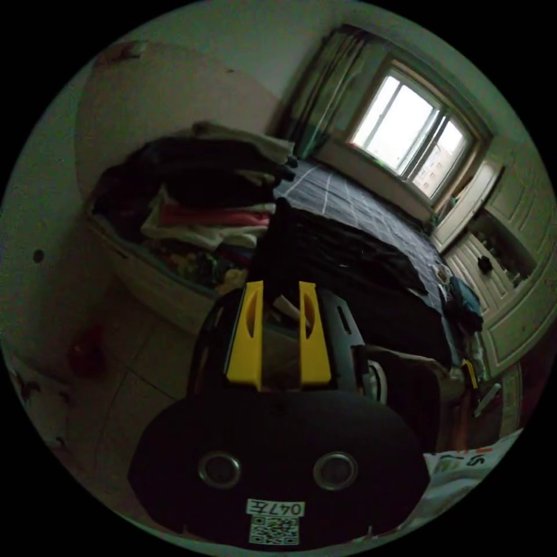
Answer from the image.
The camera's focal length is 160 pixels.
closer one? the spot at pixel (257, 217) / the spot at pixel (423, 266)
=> The spot at pixel (257, 217).
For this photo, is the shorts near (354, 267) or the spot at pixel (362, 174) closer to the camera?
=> The shorts near (354, 267).
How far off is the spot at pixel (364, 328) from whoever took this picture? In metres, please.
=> Approximately 0.510 m.
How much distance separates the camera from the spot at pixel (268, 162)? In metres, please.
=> Approximately 0.437 m.
